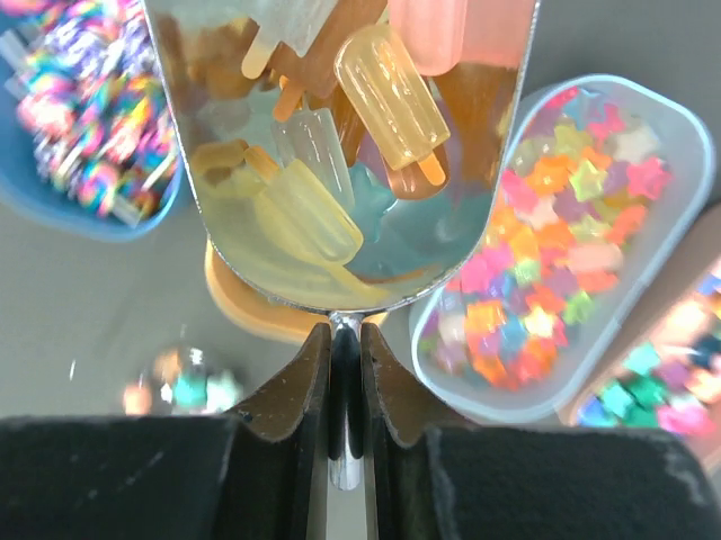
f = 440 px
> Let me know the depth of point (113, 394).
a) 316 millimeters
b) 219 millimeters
a
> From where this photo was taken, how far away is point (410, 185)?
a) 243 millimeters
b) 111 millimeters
b
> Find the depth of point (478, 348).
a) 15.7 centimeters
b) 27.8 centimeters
b
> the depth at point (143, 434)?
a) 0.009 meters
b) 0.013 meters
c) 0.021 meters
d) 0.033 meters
d
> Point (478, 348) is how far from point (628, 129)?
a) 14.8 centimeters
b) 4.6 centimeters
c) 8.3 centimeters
a
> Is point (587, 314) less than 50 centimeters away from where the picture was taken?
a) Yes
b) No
a
